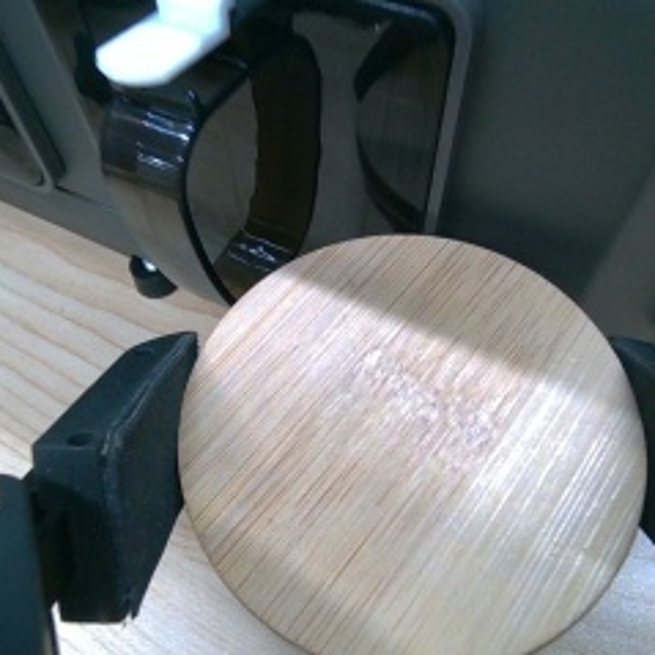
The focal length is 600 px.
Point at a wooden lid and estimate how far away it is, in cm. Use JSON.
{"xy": [412, 437], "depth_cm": 8.3}
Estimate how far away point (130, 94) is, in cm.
8.9
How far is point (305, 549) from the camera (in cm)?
7.7
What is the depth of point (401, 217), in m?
0.093
